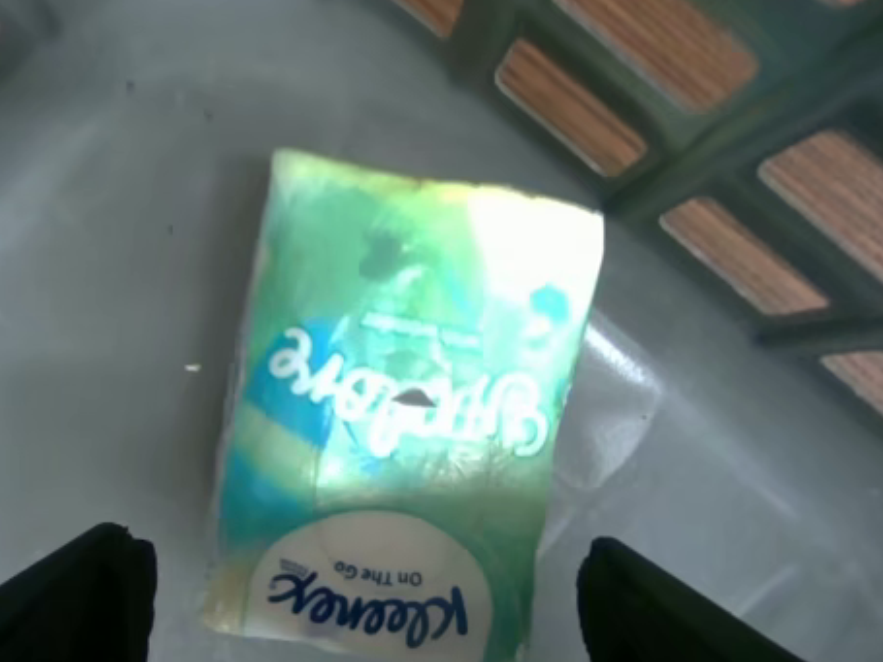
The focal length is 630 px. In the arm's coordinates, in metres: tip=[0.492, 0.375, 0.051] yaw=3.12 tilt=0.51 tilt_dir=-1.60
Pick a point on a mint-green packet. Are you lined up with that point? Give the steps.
Mint-green packet: at (425, 278)
Going straight down, the gripper lands at: (355, 562)
Gap right in the picture ≈ 0.010 m
Gap up in the picture ≈ 0.042 m
Picture right, in the arm's axes = (cos(yaw), sin(yaw)) = (cos(3.12), sin(3.12)) = (-1.000, 0.022)
Picture up, in the arm's axes = (-sin(yaw), cos(yaw)) = (-0.022, -1.000)
Move = gap right × picture right + gap up × picture up = 0.010 × (-1.000, 0.022) + 0.042 × (-0.022, -1.000) = (-0.011, -0.042) m
Goal = tip + move = (0.492, 0.375) + (-0.011, -0.042) = (0.481, 0.333) m
Length of the move = √((-0.011)² + (-0.042)²) = 0.043 m
Lined up (within 0.02 m)? 0.043 ≥ 0.02, so no
